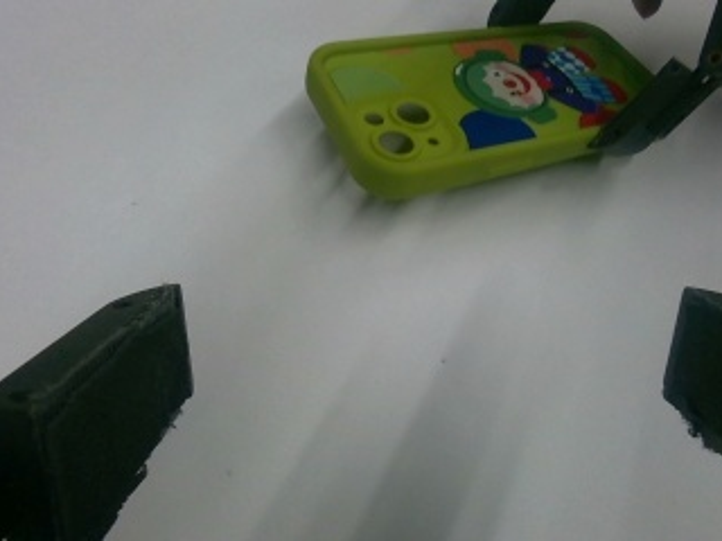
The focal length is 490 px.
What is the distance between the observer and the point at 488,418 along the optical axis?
0.501 feet

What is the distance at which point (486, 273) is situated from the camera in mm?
181

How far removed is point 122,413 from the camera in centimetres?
7.0

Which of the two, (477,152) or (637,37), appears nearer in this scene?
(477,152)

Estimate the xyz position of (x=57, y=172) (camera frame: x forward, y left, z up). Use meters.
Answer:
(0.189, 0.114, 0.037)

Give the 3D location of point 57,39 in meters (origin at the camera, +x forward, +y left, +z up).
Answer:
(0.230, 0.139, 0.106)

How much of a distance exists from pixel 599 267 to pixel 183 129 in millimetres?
177

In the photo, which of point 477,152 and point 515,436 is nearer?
point 515,436

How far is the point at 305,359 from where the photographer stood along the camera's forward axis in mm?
158

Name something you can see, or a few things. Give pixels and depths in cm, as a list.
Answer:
- green case [447, 111]: 18.8 cm

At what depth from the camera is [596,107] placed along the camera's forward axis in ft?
0.66

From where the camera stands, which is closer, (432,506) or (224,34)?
(432,506)

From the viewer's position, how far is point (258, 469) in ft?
0.46

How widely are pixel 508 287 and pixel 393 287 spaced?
4.3cm

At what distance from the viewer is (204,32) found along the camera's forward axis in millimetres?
242

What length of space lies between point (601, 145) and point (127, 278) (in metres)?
0.18

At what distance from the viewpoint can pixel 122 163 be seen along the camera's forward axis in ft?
0.64
